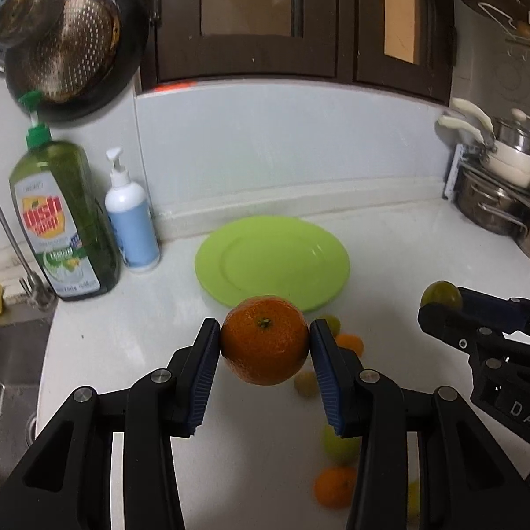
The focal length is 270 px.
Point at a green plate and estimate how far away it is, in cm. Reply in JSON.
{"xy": [290, 258], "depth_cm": 40.8}
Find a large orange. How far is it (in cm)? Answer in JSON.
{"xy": [263, 342], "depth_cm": 10.1}
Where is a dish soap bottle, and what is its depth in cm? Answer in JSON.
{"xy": [126, 203], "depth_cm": 31.4}
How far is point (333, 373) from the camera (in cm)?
7.7
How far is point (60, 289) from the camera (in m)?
0.306
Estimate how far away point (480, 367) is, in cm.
7.7
